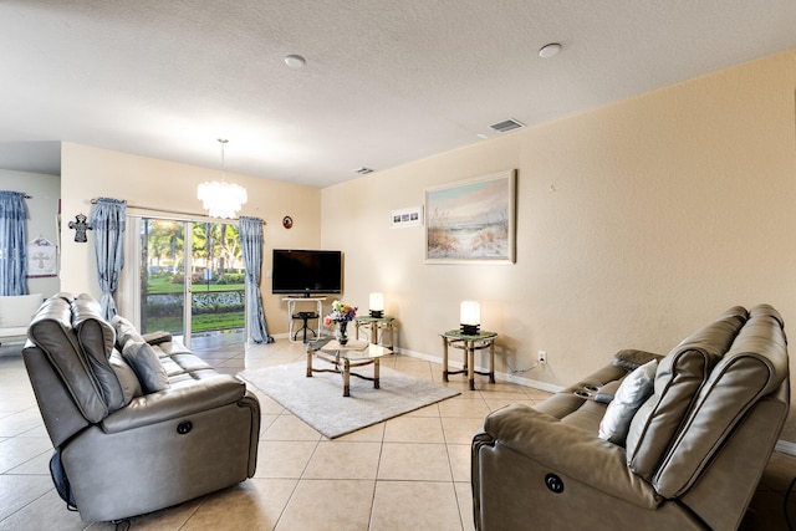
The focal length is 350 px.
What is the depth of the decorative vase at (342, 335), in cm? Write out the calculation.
Opposite edges: (342, 320), (342, 346)
Physical size ≈ 29.1 cm
Apparent size = 346 - 320 = 26 px
Distance from the camera = focal length × physical size / apparent size = 350 × 29.1 / 26 = 391.7 cm
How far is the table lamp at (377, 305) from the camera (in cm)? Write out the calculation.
Opposite edges: (376, 292), (376, 318)
Physical size ≈ 37.9 cm
Apparent size = 318 - 292 = 26 px
Distance from the camera = focal length × physical size / apparent size = 350 × 37.9 / 26 = 510.2 cm
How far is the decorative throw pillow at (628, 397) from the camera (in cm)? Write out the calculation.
Opposite edges: (654, 358), (608, 441)
Physical size ≈ 39.2 cm
Apparent size = √((654 - 608)² + (441 - 358)²) = 95 px
Distance from the camera = focal length × physical size / apparent size = 350 × 39.2 / 95 = 144.4 cm
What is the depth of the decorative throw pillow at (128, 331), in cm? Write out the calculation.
Opposite edges: (116, 314), (124, 347)
Physical size ≈ 23.6 cm
Apparent size = √((124 - 116)² + (347 - 314)²) = 34 px
Distance from the camera = focal length × physical size / apparent size = 350 × 23.6 / 34 = 242.9 cm
